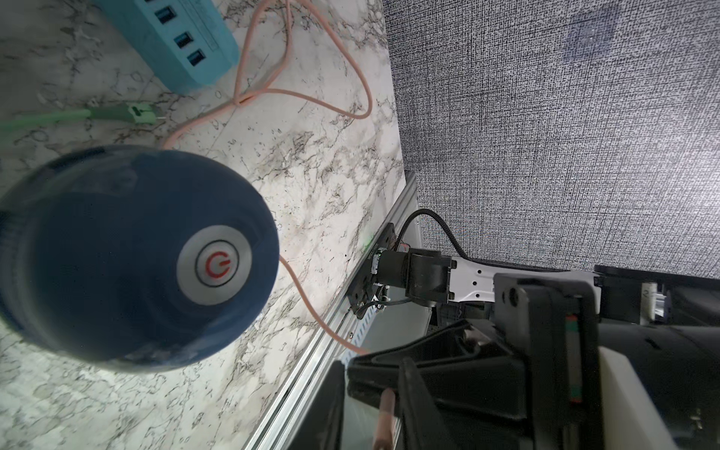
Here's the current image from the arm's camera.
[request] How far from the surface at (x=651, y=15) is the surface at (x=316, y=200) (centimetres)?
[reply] ~59.7 cm
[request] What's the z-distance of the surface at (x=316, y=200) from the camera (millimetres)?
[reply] The camera is 326 mm from the surface at (x=316, y=200).
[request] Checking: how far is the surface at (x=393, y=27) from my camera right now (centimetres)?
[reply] I'd say 52.8 cm.
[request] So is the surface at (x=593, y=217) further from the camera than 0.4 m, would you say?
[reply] Yes.
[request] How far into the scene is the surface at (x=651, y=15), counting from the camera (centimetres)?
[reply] Maybe 40.1 cm.
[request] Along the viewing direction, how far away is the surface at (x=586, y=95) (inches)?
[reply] About 18.9 in.
